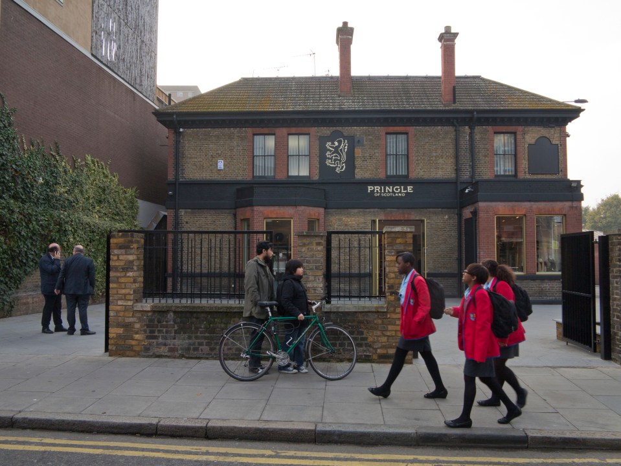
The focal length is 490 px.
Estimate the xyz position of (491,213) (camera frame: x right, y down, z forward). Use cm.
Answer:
(654, -71, 1755)

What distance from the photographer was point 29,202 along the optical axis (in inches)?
540

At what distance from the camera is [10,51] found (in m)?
13.6

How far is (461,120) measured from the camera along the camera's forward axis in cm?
1920

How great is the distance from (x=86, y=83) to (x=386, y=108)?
11278 millimetres

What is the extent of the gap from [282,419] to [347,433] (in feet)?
2.44

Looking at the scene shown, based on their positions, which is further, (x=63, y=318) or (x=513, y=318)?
(x=63, y=318)

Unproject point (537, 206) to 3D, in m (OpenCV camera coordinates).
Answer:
(8.27, -0.98, 17.70)

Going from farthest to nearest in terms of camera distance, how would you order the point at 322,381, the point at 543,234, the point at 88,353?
the point at 543,234 → the point at 88,353 → the point at 322,381

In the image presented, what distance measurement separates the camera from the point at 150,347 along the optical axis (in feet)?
26.1

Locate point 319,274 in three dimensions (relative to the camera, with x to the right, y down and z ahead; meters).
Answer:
(0.14, 0.66, 7.72)

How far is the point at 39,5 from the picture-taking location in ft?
48.9

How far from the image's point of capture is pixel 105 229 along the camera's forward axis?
56.0 feet

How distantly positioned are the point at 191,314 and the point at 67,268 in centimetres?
392

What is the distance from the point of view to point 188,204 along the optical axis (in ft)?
63.6

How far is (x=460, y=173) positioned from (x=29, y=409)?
16.9 metres

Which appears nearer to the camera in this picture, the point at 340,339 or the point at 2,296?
the point at 340,339

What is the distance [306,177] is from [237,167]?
9.11 feet

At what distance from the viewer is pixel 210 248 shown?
8.45m

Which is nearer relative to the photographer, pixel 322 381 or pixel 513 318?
pixel 513 318

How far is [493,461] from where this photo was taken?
4.52 metres

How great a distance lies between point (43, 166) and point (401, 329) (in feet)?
42.4

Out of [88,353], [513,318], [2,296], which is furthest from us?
[2,296]
